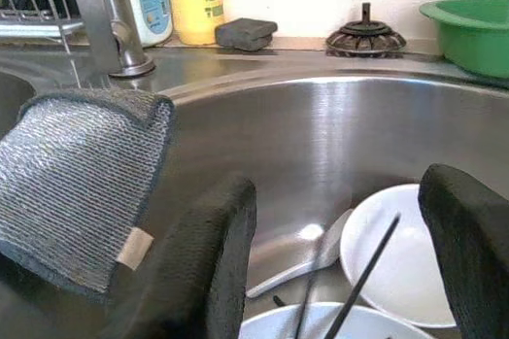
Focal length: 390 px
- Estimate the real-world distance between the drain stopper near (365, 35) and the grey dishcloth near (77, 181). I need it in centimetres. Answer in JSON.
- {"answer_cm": 26.7}
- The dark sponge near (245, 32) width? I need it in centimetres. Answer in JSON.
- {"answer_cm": 5.7}
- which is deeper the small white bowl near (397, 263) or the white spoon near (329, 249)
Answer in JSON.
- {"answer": "white spoon"}
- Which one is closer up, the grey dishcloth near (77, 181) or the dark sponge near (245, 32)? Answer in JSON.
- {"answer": "grey dishcloth"}
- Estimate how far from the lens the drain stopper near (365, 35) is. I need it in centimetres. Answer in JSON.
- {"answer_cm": 36.6}
